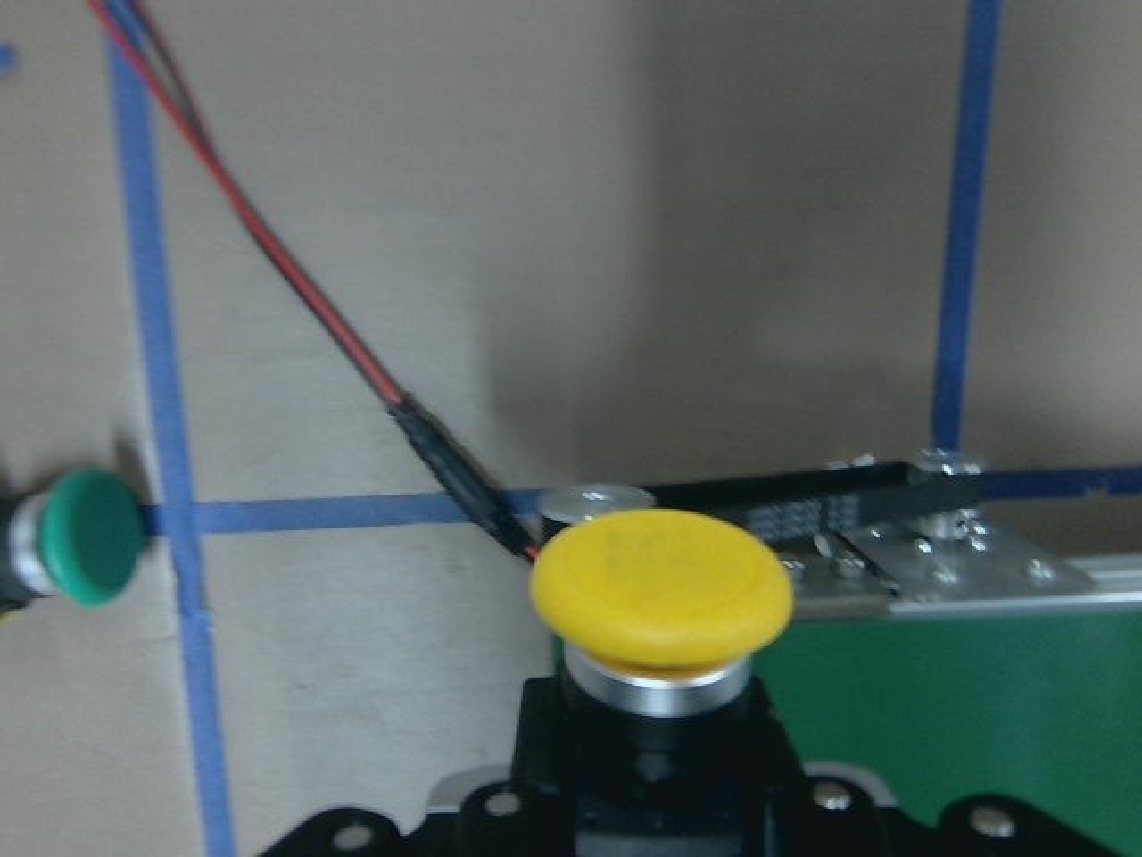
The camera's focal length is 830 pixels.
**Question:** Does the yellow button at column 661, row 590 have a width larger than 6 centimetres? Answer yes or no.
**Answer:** No.

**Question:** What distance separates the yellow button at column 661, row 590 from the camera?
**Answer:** Close to 13.4 centimetres.

